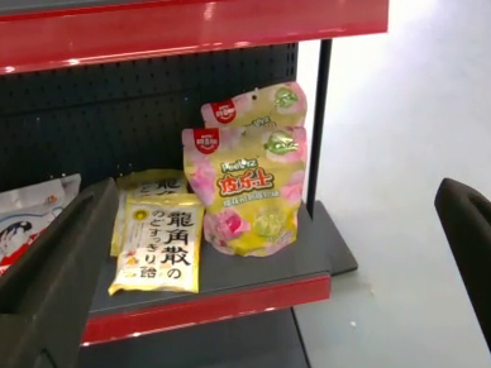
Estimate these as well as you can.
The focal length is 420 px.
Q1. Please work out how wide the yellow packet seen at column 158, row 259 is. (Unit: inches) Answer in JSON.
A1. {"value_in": 4.7}

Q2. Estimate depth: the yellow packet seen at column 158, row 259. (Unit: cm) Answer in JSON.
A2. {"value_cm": 63.1}

